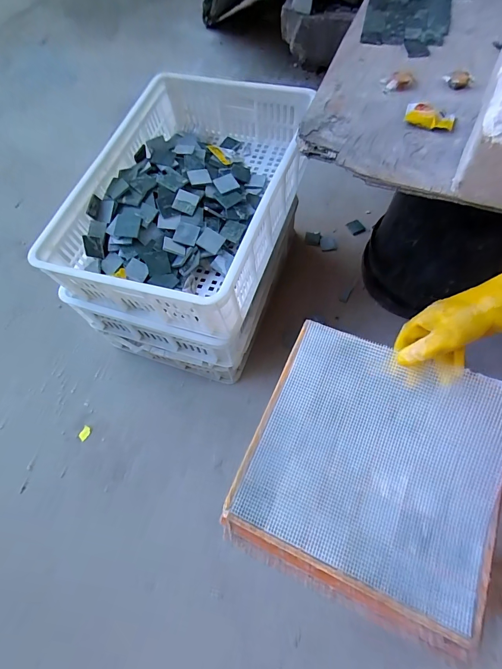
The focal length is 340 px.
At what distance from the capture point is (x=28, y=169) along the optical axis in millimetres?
1287

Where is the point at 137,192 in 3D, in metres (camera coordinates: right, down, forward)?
(-0.244, -0.306, 0.736)

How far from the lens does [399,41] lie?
88.9 centimetres

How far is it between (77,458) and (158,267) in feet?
1.82

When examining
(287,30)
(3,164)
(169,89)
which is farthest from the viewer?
(287,30)

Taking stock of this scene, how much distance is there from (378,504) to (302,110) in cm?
86.7

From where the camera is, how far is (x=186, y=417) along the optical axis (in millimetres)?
914

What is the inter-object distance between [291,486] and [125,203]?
64.6 centimetres

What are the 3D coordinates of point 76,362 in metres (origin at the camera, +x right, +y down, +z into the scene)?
(-0.501, 0.080, 0.978)

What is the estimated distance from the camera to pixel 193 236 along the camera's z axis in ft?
2.38

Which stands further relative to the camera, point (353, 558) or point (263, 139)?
point (263, 139)

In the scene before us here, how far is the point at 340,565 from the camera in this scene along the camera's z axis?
17.18 inches

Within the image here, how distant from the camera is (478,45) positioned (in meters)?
0.84

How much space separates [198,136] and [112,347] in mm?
623

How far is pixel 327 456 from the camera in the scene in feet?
1.64

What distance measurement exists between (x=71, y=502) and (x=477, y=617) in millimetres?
828

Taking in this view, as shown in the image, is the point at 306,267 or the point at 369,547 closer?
the point at 369,547

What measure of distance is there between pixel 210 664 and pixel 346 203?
1286mm

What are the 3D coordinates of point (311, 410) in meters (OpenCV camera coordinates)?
(0.093, 0.116, 0.523)

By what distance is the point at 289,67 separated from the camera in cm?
196.9

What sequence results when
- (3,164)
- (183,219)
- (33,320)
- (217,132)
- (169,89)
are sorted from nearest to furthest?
(183,219)
(169,89)
(217,132)
(33,320)
(3,164)

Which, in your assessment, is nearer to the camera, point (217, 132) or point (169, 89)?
point (169, 89)

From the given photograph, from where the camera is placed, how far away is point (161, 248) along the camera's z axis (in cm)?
71.1
